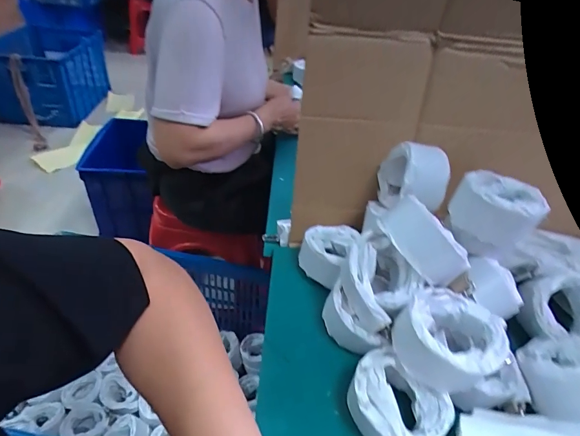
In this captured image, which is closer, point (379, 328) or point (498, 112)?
point (379, 328)

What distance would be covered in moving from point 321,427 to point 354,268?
0.555ft

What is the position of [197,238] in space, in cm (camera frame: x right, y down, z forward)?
(-27.0, 5.9, 106.3)

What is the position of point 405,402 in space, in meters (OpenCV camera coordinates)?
(0.127, 0.204, 0.403)

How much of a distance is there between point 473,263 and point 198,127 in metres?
0.503

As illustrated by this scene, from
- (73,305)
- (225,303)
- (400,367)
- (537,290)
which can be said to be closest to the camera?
(73,305)

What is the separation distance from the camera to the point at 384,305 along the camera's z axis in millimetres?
402

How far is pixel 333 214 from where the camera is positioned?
57.2 centimetres

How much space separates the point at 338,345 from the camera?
17.72 inches

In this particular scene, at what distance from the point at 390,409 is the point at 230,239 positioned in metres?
0.779

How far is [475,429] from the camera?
1.048ft

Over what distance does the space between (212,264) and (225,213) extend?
0.152 m

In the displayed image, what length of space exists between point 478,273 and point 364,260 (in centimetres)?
15.3

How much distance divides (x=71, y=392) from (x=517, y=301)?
108.9 centimetres

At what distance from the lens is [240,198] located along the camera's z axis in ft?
3.178

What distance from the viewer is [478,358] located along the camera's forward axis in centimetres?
34.5

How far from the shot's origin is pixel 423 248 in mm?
399

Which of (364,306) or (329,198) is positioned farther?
(329,198)

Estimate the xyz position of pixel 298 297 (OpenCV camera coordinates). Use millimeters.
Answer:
(12, 111, 510)

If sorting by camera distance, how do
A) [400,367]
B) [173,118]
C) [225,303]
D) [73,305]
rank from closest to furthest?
[73,305]
[400,367]
[173,118]
[225,303]

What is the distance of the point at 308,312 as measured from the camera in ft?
1.612

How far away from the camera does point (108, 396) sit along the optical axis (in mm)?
1012
